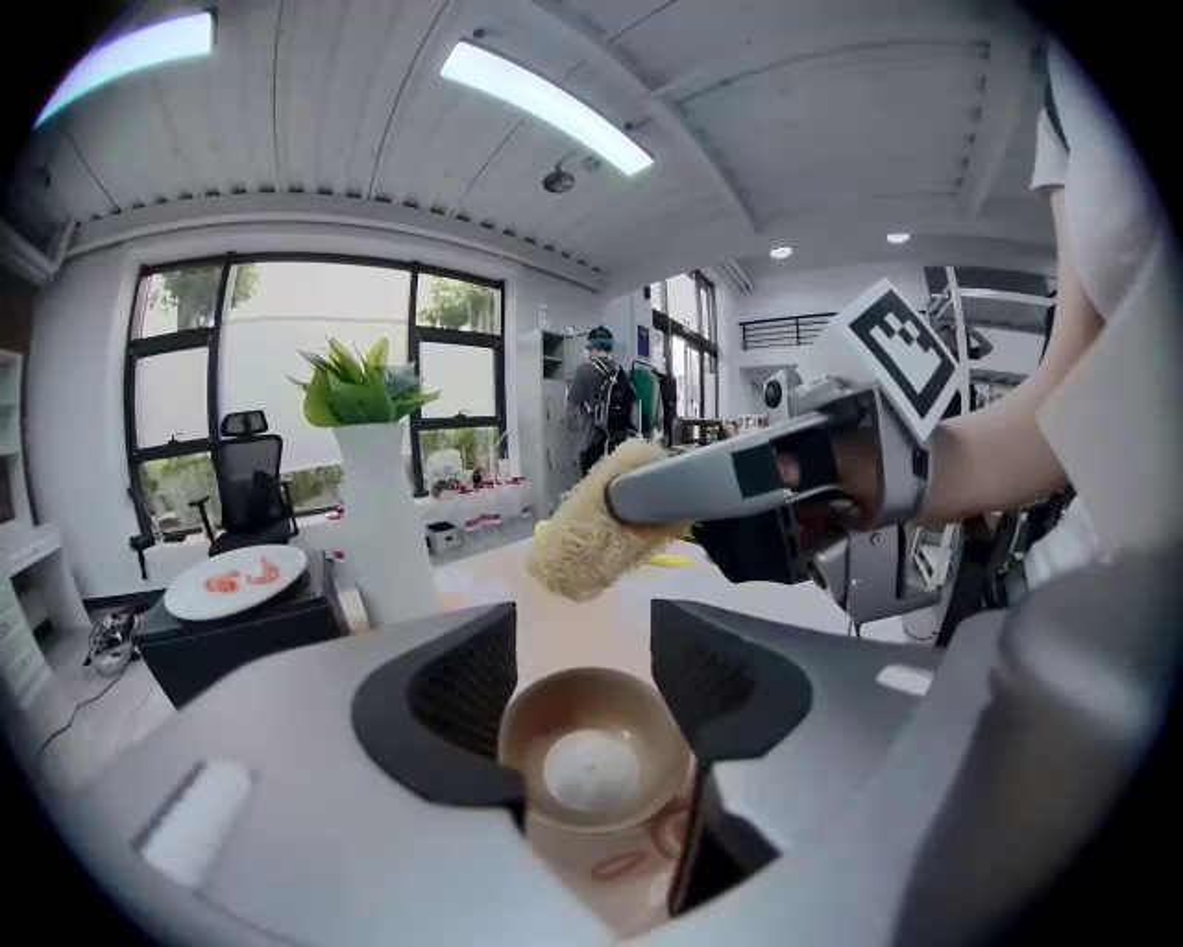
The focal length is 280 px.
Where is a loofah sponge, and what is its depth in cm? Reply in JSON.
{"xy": [585, 548], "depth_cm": 13.5}
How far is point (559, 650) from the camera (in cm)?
25.5
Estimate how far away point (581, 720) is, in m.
0.171
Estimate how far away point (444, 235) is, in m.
1.854
